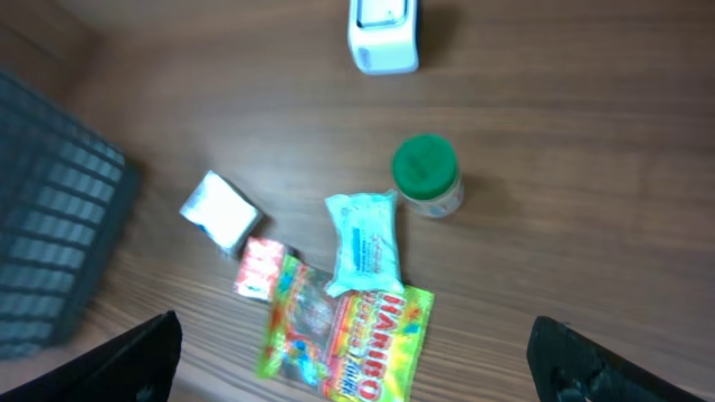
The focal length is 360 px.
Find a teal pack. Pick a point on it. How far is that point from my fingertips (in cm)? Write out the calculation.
Where the fingertips would meet: at (353, 332), depth ~ 9.5 cm
Teal pack: at (361, 211), depth ~ 43.5 cm
Ahead = object depth - fingertip depth = 43.5 - 9.5 = 34.0 cm
Right of the fingertips ~ 0.9 cm
Down from the fingertips ~ -2.0 cm
Straight-line distance = sqrt(ahead**2 + right**2 + down**2) = sqrt(34.0**2 + 0.9**2 + (-2.0)**2) = 34.1 cm
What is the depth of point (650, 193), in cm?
36.4
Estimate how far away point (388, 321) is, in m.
0.397
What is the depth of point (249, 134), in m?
0.579
